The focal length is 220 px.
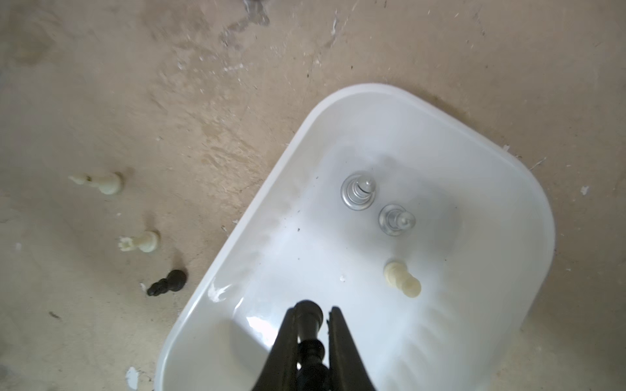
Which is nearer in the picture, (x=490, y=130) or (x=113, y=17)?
(x=490, y=130)

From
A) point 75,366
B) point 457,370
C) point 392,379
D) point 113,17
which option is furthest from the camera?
point 113,17

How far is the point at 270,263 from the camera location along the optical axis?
195mm

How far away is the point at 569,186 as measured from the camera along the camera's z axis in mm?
192

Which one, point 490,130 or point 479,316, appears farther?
point 490,130

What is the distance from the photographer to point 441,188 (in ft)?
0.62

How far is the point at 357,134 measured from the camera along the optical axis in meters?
0.19

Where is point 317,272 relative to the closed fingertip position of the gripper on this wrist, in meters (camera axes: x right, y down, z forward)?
(0.004, 0.013, 0.097)

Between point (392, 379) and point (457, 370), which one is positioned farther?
point (392, 379)

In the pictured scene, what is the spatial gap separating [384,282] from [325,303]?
0.05m

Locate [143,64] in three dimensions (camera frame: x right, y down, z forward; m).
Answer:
(-0.173, -0.126, 0.227)

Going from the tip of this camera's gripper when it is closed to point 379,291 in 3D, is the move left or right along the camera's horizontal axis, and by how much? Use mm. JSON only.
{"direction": "right", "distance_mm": 58}

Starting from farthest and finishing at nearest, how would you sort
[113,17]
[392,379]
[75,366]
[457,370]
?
[113,17], [75,366], [392,379], [457,370]

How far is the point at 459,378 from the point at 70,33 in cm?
44.7

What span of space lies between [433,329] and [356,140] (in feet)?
0.50

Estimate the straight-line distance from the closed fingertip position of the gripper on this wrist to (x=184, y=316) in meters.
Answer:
0.09

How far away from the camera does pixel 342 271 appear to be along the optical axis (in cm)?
19.1

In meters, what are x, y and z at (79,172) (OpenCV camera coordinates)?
(-0.230, -0.020, 0.218)

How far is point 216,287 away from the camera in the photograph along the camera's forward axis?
14.6cm

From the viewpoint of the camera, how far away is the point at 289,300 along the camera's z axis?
0.19 m

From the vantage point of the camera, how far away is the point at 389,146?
189mm

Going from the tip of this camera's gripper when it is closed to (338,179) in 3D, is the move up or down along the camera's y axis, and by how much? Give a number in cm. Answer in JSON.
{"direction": "up", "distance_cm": 6.3}

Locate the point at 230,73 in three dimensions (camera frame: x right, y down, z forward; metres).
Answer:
(-0.081, -0.114, 0.221)

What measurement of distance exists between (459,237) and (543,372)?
0.387ft

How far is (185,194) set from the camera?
0.21 m

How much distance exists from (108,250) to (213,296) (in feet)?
0.46

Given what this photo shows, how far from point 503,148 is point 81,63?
427 mm
